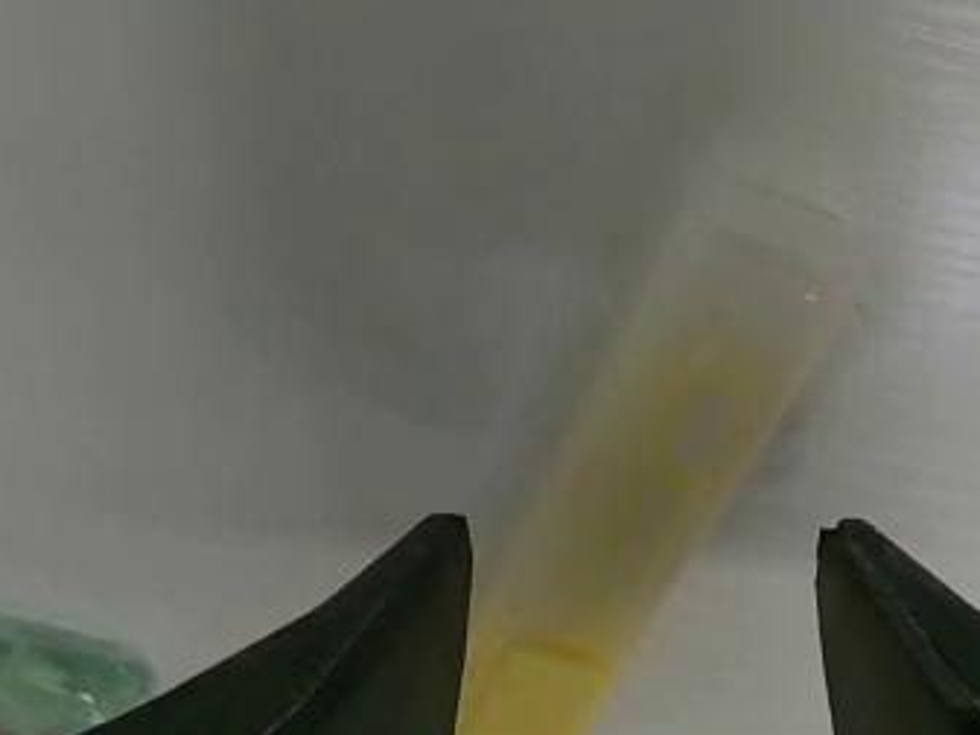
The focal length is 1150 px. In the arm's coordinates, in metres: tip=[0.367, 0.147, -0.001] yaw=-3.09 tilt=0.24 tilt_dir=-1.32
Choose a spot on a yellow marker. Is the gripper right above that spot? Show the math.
Yellow marker: pixel (736, 319)
Where the gripper would land: (645, 479)
Error right in the image ≈ 0.011 m
Error up in the image ≈ 0.022 m
Image right, in the arm's axes = (cos(yaw), sin(yaw)) = (cos(-3.09), sin(-3.09)) = (-0.999, -0.052)
Image up, in the arm's axes = (-sin(yaw), cos(yaw)) = (0.052, -0.999)
Move = error right × image right + error up × image up = 0.011 × (-0.999, -0.052) + 0.022 × (0.052, -0.999) = (-0.010, -0.023) m
New position = tip + move = (0.367, 0.147) + (-0.010, -0.023) = (0.357, 0.124) m
Distance to move = √((-0.010)² + (-0.023)²) = 0.025 m
Lined up (within 0.02 m)? 0.025 ≥ 0.02, so no
